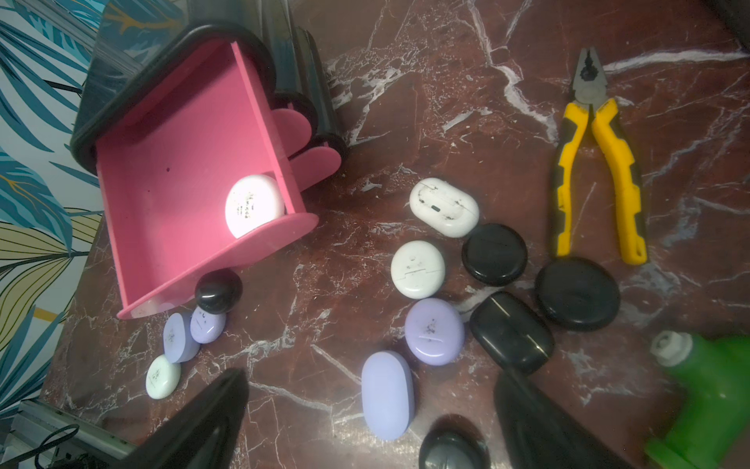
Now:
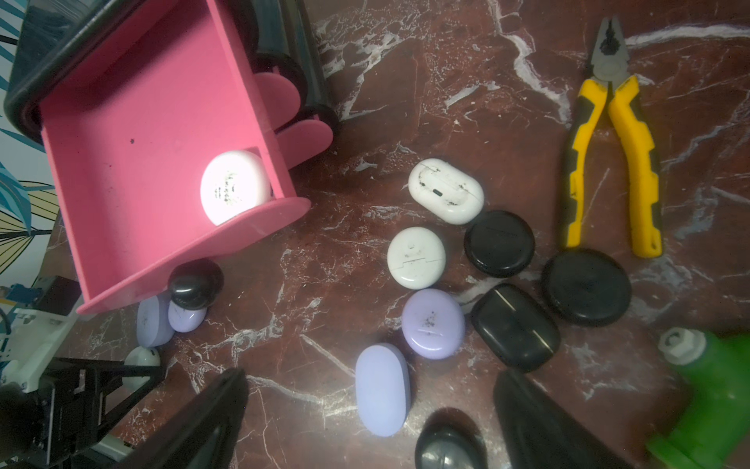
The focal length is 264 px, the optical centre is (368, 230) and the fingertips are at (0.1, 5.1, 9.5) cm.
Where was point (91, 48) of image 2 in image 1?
[141, 96]
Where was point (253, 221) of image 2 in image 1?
[267, 235]
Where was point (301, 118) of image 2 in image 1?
[312, 146]
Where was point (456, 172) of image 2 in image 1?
[452, 189]
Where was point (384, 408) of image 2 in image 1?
[388, 414]
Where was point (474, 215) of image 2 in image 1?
[470, 228]
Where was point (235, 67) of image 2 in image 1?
[256, 106]
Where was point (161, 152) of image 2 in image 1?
[192, 178]
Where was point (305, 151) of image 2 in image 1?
[316, 174]
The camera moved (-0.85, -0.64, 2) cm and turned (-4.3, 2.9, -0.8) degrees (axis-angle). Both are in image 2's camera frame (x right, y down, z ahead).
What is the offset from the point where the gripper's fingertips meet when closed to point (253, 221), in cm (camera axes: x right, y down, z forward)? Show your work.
In image 1: (267, 235)
Lens distortion: small
Corrected for the turn = (267, 235) rotated by (4.3, -2.9, 0.8) degrees = (251, 214)
Parallax in y = 214 - 221 = -7 px, too small to triangulate
Estimated depth ≈ 14.1 cm
Right of the camera = (x - centre x) · depth / focal length = (253 - 368) · 14.1 / 264 = -6.1 cm
Down from the camera = (y - centre y) · depth / focal length = (221 - 230) · 14.1 / 264 = -0.5 cm
Offset = (right, down, depth) - fingertips = (-6.1, -0.5, 14.1) - (0.1, 5.1, 9.5) = (-6.2, -5.6, 4.6) cm
Would closing now pinch that exact spot? no
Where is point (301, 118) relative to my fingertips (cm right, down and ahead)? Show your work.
In image 1: (312, 146)
Lens distortion: small
Corrected for the turn = (312, 146) rotated by (4.3, -2.9, 0.8) degrees = (297, 121)
Parallax in x = 297 - 301 = -4 px, too small to triangulate
Estimated depth ≈ 24.7 cm
Right of the camera ≈ -6.2 cm
Down from the camera ≈ -9.8 cm
Offset = (right, down, depth) - fingertips = (-6.2, -9.8, 24.7) - (0.1, 5.1, 9.5) = (-6.3, -14.9, 15.2) cm
Would closing now pinch that exact spot? no
